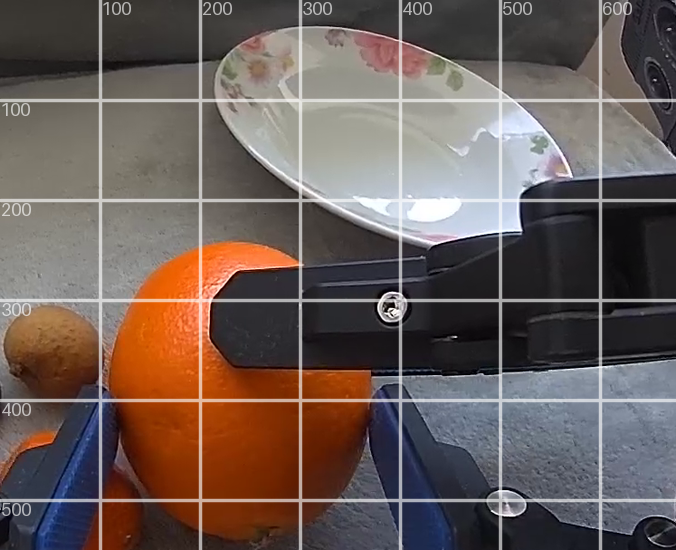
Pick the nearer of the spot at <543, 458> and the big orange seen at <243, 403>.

big orange seen at <243, 403>

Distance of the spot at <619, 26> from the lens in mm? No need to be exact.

489

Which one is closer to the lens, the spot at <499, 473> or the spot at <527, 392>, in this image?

spot at <499, 473>

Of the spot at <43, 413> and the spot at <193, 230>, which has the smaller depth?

spot at <43, 413>

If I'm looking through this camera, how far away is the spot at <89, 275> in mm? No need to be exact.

181

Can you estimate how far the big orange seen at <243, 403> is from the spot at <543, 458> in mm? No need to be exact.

125

